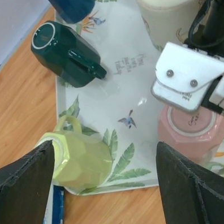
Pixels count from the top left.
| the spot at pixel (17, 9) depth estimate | 56.5 centimetres |
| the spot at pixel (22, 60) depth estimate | 56.8 centimetres |
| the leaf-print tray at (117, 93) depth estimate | 42.9 centimetres |
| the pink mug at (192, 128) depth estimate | 25.4 centimetres |
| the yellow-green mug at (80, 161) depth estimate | 31.9 centimetres |
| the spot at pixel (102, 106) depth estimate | 43.5 centimetres |
